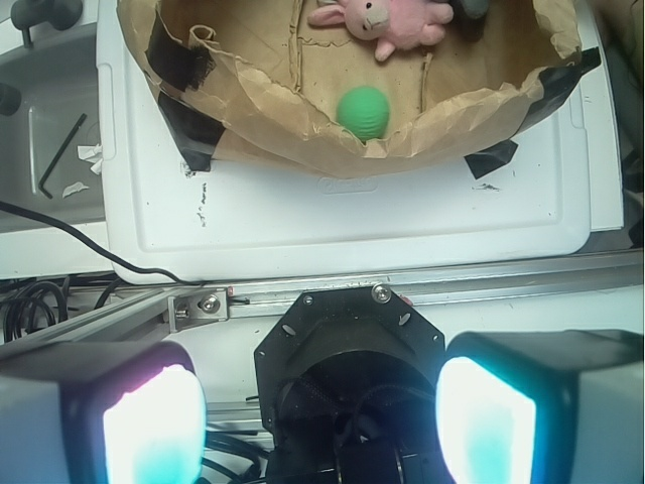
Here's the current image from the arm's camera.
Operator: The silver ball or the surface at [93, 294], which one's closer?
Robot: I don't see any silver ball in this image.
